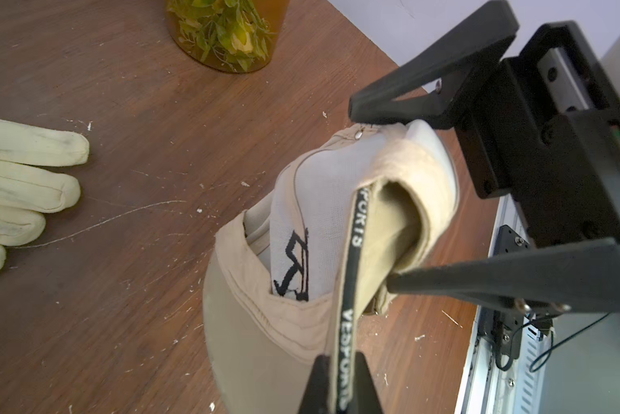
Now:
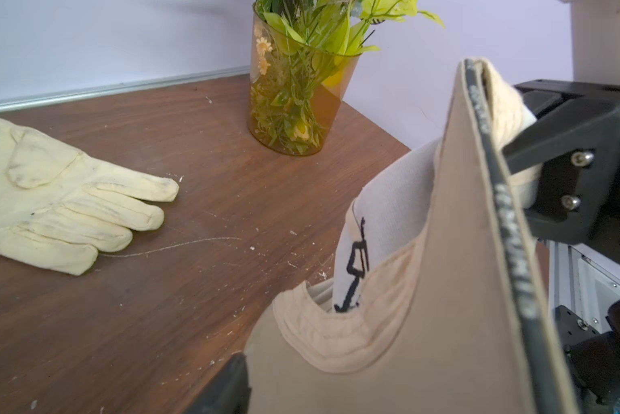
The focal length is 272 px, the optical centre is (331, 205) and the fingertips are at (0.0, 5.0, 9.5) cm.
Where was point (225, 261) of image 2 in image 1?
[170, 232]
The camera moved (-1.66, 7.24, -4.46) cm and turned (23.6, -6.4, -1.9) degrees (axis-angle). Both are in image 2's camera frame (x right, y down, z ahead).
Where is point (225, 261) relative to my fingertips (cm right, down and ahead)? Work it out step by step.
Match in image 1: (170, 232)
Lens distortion: small
With the camera's turn undone = (170, 232) rotated by (-23.6, 6.4, 1.9) degrees = (189, 346)
Parallax in y = 346 - 261 = 85 px
Pixels from centre = 346 - 205 = 141 px
Depth = (focal length * move down - pixels from centre * move ahead) / parallax = (272 * 7.24 - 141 * (-4.46)) / 85 = (1969.28 - (-628.86)) / 85 = 2598.14 / 85 = 30.6 cm
Right of the camera ~ -11.9 cm
Down from the camera ~ 5.9 cm
From the fingertips = (right, down, depth) - fingertips = (-11.9, 5.9, 30.6) - (0.0, 5.0, 9.5) = (-11.9, 0.9, 21.1) cm
Between the fingers? no
